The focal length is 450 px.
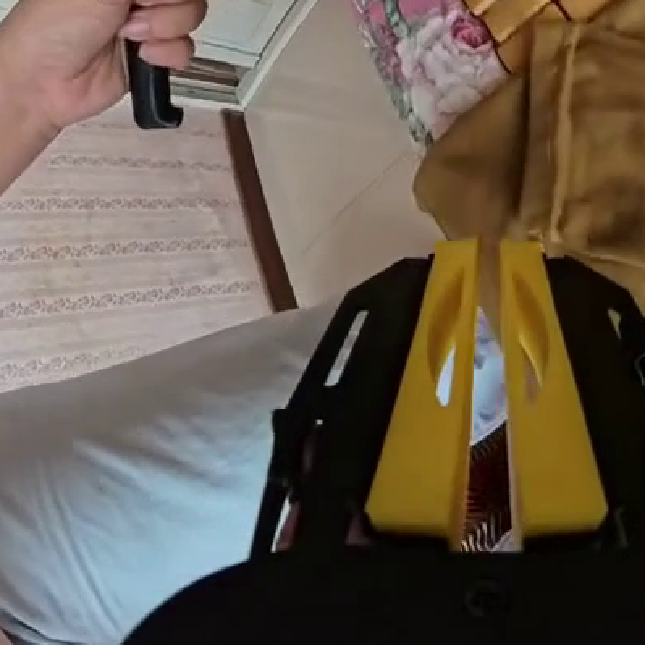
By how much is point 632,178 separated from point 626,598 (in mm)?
169

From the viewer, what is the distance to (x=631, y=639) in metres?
0.04

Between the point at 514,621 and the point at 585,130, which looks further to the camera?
the point at 585,130

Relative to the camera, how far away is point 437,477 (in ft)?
0.22

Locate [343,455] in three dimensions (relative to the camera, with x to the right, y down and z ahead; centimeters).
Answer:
(0.3, 2.1, 7.3)

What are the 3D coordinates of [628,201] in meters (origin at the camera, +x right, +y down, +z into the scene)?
(0.123, -0.048, 0.150)

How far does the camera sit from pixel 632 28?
0.13 metres

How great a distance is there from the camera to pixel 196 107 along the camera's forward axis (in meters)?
1.41

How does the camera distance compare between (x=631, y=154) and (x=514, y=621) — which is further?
(x=631, y=154)

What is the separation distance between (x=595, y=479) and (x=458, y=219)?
187 millimetres

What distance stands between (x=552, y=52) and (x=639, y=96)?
45 mm

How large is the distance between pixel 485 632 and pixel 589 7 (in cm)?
22.5

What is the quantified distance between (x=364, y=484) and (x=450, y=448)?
1.4 cm

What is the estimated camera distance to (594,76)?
0.15 metres

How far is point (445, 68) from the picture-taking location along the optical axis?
0.712ft

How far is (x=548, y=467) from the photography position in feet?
0.20

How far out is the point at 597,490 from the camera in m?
0.06

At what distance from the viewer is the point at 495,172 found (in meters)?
0.20

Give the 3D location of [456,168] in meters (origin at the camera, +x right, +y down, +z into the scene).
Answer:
(0.066, -0.079, 0.217)

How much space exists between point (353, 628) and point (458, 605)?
0.042 ft

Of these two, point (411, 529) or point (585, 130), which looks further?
point (585, 130)
